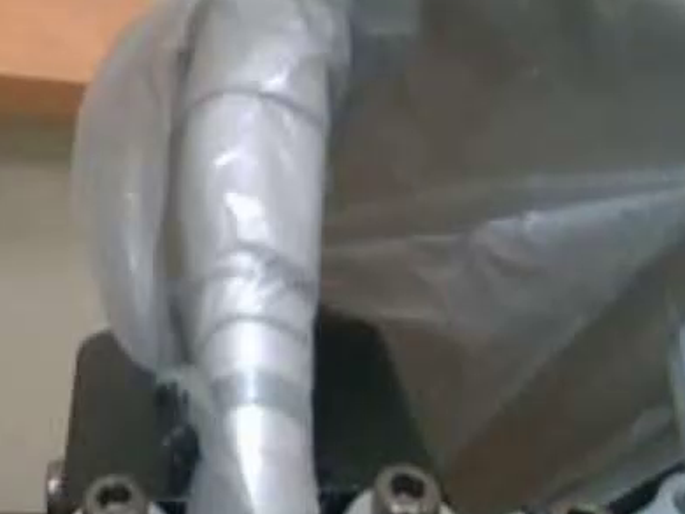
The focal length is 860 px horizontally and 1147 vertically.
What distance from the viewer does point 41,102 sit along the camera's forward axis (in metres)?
0.329

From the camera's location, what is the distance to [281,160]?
119 mm

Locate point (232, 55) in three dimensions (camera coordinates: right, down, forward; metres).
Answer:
(-0.016, -0.022, 0.122)

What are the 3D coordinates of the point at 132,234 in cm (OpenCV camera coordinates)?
(-3.2, -0.3, 12.8)

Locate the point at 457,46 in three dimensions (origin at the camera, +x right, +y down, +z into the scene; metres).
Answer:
(0.018, -0.026, 0.147)

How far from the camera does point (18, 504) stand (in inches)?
15.14

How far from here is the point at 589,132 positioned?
168mm

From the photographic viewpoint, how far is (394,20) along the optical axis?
0.138 meters

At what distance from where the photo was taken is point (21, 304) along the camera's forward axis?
36.0 cm

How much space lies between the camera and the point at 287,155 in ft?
0.393

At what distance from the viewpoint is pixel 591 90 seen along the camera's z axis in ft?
0.537

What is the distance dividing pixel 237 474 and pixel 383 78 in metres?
0.061

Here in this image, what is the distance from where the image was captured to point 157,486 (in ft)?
0.352
